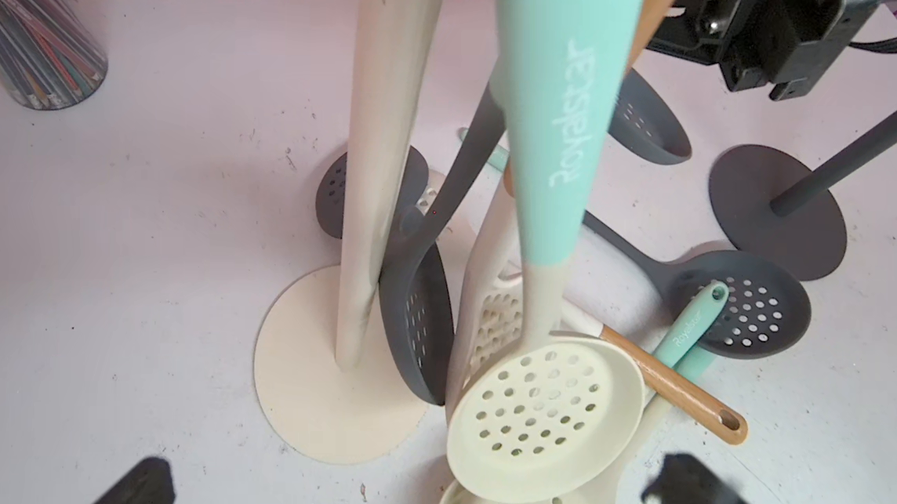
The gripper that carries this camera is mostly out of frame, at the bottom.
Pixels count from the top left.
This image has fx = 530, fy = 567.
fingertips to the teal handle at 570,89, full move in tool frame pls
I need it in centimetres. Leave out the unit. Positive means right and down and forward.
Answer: 2.3, -6.6, 1.3
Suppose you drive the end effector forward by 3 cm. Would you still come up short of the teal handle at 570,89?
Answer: nope
